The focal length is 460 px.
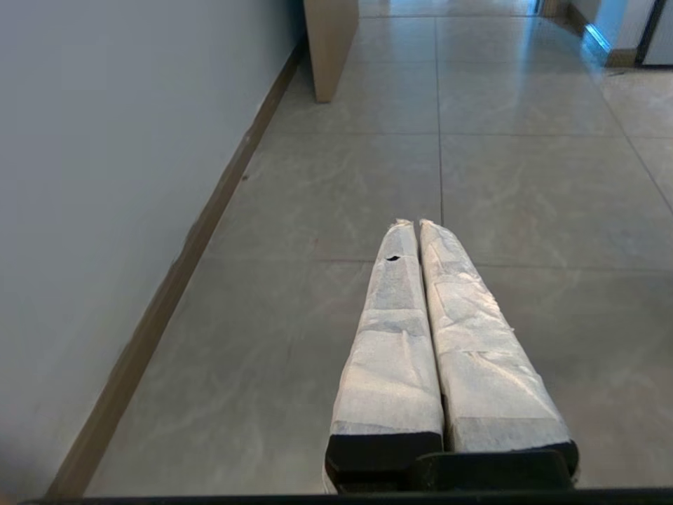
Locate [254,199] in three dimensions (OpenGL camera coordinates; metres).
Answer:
(-0.232, 0.150, -1.338)

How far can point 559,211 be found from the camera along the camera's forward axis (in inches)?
46.50

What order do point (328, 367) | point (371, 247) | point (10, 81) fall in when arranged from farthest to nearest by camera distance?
point (371, 247) > point (328, 367) > point (10, 81)

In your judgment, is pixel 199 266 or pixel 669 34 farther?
pixel 669 34

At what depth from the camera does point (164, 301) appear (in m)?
1.007

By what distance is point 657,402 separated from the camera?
778 millimetres

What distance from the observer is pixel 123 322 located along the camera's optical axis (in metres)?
0.887

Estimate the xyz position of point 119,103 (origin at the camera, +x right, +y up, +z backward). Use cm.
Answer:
(-38.6, 26.7, -85.8)

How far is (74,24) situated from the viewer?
2.441ft

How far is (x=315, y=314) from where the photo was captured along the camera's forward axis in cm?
100.6

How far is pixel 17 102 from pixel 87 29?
0.658 ft

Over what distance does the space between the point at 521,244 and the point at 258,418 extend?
0.732 m

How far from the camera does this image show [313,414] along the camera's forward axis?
838mm

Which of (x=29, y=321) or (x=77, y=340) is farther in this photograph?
(x=77, y=340)

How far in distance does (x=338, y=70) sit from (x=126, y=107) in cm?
114.0

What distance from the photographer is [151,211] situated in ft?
3.181

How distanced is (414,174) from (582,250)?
52.1cm

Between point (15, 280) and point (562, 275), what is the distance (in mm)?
1022

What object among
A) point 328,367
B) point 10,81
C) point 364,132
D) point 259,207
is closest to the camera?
point 10,81

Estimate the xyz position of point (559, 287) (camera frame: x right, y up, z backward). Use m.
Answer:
(0.504, -0.080, -0.992)

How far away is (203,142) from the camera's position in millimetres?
1192

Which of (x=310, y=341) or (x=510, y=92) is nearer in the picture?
(x=310, y=341)

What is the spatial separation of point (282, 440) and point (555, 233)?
32.18 inches
